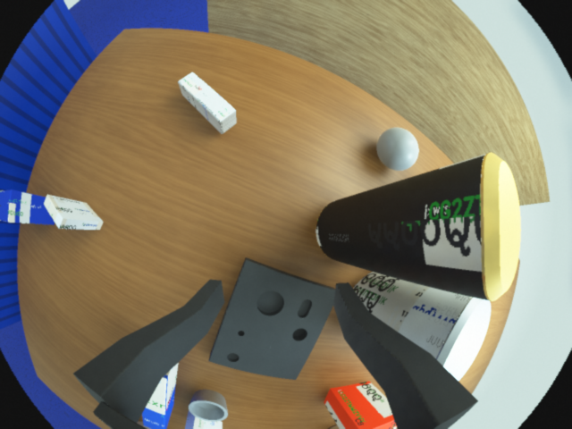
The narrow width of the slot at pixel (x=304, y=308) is 0.9 cm.
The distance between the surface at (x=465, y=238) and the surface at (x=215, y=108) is 16.0 cm.
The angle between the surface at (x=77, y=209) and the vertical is 0°.
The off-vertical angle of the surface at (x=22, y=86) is 0°.
